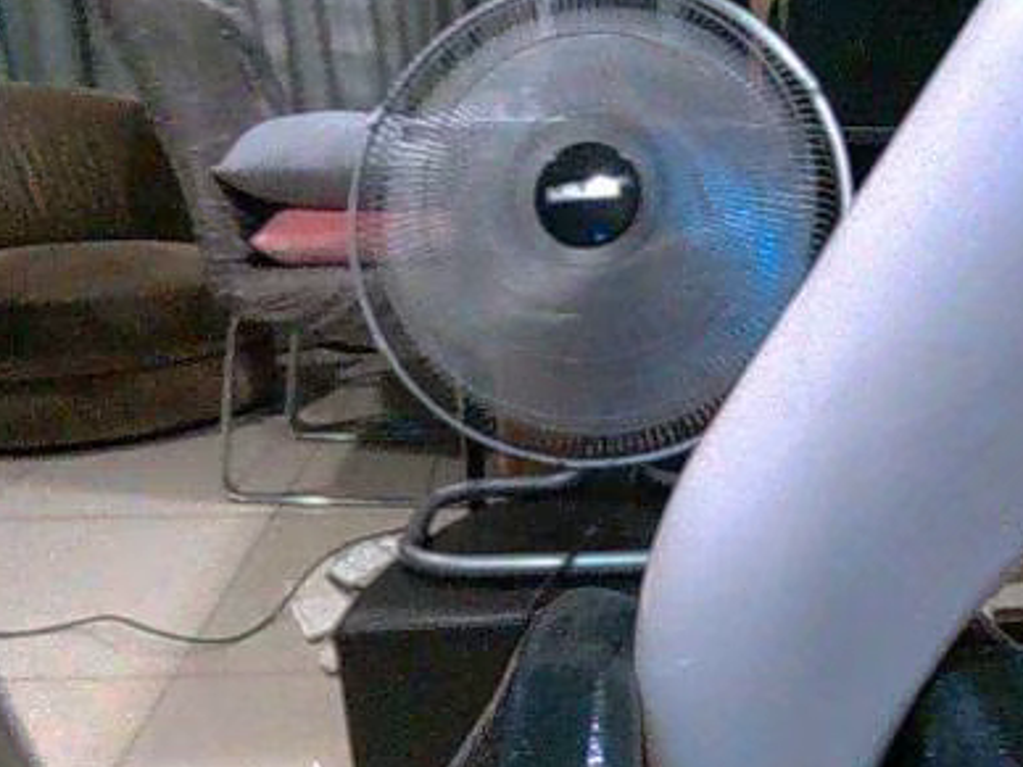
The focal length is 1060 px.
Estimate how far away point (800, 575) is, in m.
0.07
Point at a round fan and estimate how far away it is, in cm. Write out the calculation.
Location: (599, 191)
Edges: (444, 415), (720, 0)
Size in pixels = √((720 − 444)² + (415 − 0)²) = 498 px
Physical size ≈ 43.0 cm
Distance = focal length × physical size / size in pixels = 1060 × 43.0 / 498 = 91.5 cm
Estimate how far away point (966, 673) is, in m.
0.07
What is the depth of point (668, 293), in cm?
90.7
